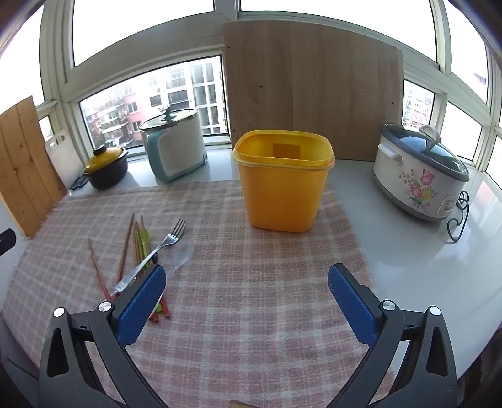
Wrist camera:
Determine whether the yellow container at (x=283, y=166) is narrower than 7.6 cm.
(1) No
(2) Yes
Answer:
1
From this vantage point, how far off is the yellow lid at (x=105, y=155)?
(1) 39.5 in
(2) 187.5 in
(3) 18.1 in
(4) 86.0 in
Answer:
3
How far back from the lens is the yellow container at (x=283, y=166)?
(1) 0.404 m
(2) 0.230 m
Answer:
2
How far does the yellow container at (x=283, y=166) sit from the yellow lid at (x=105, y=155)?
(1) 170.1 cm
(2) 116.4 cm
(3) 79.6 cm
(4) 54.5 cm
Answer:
4
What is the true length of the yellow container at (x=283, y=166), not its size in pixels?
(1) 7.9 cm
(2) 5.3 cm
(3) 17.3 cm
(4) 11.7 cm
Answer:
3
